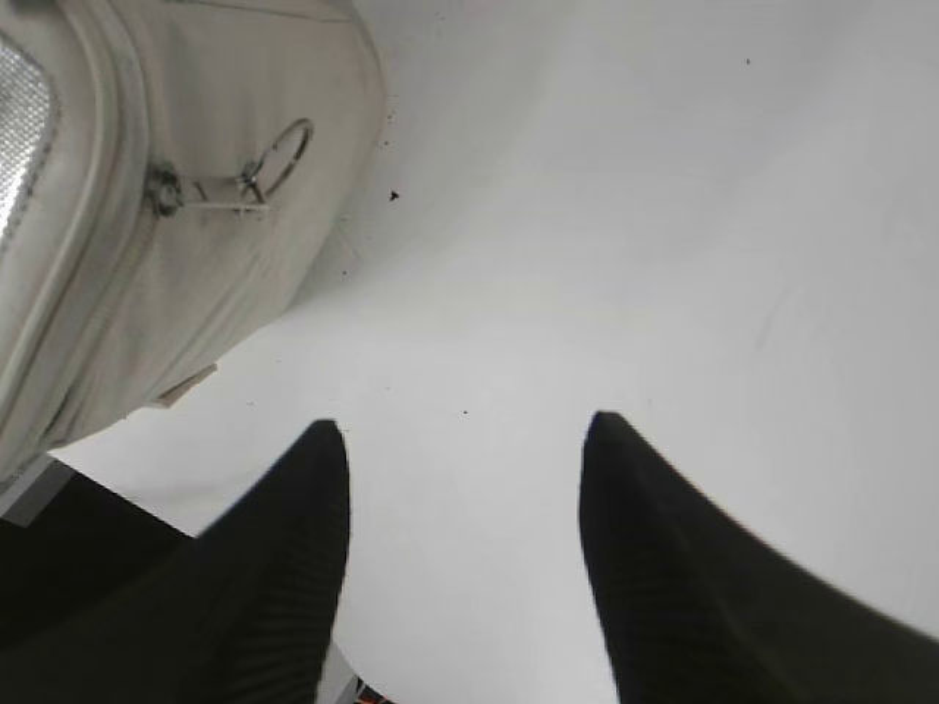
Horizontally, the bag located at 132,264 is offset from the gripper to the left.
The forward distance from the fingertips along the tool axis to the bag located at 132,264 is 4.6 centimeters.
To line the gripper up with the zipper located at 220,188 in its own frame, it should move 5.7 centimeters to the left and 3.1 centimeters up.
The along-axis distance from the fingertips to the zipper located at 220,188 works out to 7.4 centimeters.
